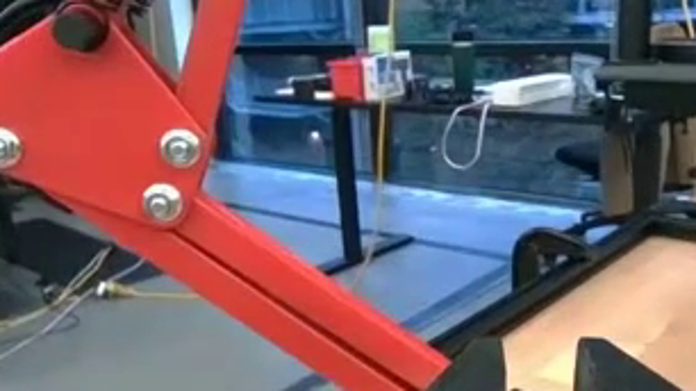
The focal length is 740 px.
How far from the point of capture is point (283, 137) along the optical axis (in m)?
4.523

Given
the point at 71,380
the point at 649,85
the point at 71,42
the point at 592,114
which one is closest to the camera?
the point at 71,42

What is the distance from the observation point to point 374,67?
2513mm

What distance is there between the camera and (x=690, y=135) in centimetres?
234.1

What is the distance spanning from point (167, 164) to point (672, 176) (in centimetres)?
248.1

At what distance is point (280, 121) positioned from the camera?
4.503 meters

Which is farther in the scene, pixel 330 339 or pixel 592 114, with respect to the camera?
pixel 592 114

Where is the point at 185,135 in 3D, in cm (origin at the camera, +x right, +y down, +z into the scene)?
(-3.7, -1.4, 18.1)

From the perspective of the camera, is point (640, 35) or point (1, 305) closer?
point (640, 35)

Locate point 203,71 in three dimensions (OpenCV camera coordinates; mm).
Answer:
(-33, -29, 182)

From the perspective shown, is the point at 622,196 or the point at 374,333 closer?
the point at 374,333

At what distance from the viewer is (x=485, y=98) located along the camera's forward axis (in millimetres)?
2178

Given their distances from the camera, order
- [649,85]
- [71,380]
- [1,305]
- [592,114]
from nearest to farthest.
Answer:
[649,85]
[592,114]
[71,380]
[1,305]

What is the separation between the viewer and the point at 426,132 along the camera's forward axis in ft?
12.398

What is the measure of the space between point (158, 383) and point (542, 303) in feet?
6.215

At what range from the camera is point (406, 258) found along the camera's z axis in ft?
10.101

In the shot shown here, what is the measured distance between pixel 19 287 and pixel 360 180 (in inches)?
66.69

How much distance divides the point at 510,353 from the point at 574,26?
3231 mm

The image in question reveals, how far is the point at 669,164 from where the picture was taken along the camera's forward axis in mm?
2391

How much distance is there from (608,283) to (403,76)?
76.91 inches

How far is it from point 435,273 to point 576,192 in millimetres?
896

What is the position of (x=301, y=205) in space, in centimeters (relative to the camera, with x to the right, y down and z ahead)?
(-23.1, 5.8, 395.0)

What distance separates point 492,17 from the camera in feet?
12.077
